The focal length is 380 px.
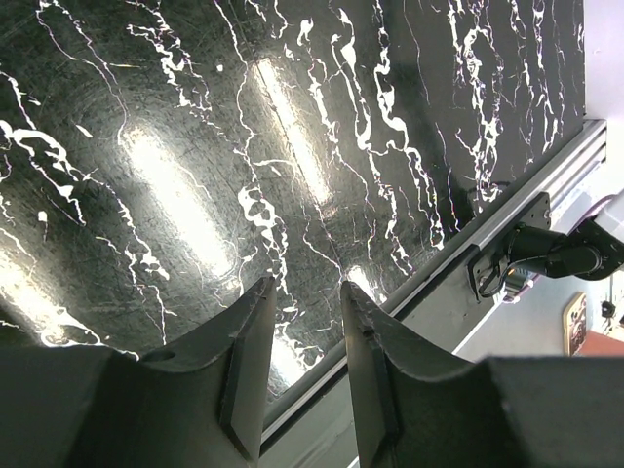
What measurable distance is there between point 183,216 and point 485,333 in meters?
0.50

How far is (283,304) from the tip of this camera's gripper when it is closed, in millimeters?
214

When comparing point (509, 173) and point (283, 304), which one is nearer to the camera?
point (283, 304)

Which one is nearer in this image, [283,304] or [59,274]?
[59,274]

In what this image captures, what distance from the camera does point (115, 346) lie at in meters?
0.28

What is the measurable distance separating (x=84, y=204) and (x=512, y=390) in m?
0.28

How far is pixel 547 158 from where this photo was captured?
1.903 feet

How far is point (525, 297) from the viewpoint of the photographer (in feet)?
2.07

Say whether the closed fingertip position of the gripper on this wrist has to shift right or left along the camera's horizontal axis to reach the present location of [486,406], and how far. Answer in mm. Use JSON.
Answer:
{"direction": "right", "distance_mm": 16}

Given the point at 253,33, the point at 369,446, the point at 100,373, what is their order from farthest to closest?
the point at 253,33 → the point at 369,446 → the point at 100,373

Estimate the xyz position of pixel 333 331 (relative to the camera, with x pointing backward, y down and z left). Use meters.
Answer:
(-0.402, 0.100, -0.022)

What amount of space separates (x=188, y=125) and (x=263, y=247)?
0.381 feet

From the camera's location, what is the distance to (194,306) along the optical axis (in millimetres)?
307

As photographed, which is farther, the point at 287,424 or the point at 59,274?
the point at 287,424

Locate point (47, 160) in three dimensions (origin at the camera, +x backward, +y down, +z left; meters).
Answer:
(-0.231, -0.047, 0.163)

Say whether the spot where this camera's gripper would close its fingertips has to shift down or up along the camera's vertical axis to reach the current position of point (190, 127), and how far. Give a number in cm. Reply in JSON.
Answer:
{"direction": "up", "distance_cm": 9.9}

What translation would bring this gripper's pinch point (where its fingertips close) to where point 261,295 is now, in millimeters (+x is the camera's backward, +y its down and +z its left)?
(30, -1, 14)

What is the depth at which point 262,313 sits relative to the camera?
4.06 inches

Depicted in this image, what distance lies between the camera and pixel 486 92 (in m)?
0.45

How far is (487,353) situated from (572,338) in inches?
12.32

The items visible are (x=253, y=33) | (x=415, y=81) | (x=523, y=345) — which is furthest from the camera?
(x=523, y=345)

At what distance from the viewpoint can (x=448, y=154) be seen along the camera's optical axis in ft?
1.45

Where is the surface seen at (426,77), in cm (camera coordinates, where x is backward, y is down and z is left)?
(-39.3, -16.7, -11.8)

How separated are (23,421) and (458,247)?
0.52m

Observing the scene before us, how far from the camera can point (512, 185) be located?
1.751 ft

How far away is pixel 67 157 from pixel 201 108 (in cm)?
9.3

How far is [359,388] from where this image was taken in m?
0.08
